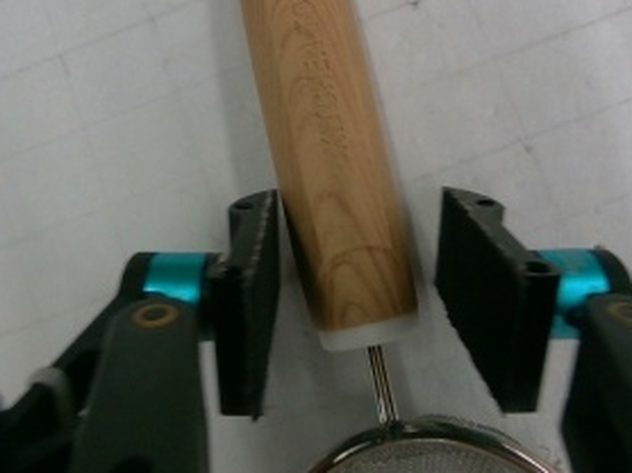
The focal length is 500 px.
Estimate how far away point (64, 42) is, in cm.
11.9
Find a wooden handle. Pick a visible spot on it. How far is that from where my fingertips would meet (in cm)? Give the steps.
Where the fingertips would meet: at (347, 239), depth ≈ 11.2 cm
Wooden handle: at (339, 201), depth ≈ 9.1 cm
Ahead = object depth − fingertip depth = 9.1 − 11.2 = -2.1 cm
Right of the fingertips ≈ -0.3 cm
Down from the fingertips ≈ -0.8 cm
Straight-line distance = √(ahead² + right² + down²) = √((-2.1)² + (-0.3)² + (-0.8)²) = 2.3 cm
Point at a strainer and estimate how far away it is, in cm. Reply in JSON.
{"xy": [430, 449], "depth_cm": 9.6}
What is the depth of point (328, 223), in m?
0.09
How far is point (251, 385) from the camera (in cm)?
7.3
